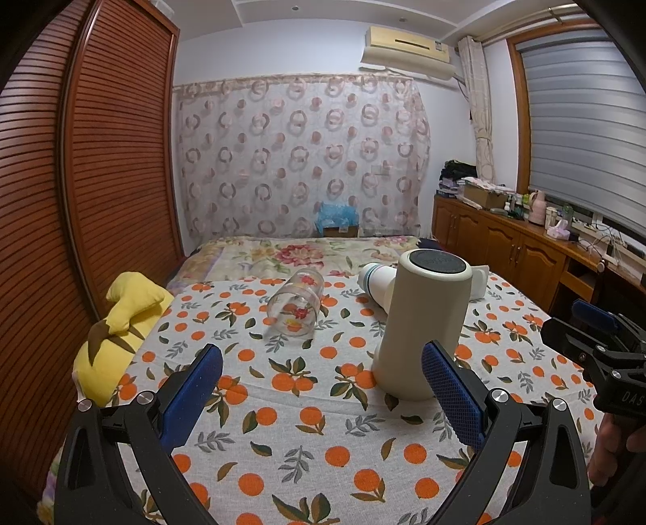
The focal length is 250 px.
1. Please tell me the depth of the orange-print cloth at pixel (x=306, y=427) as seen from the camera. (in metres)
0.196 metres
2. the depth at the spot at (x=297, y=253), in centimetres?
135.6 centimetres
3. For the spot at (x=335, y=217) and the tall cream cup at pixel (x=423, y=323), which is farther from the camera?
the spot at (x=335, y=217)
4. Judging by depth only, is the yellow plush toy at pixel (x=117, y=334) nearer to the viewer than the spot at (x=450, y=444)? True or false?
false
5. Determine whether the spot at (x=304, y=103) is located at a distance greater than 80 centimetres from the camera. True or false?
true
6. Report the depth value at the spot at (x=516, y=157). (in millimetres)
1415 millimetres
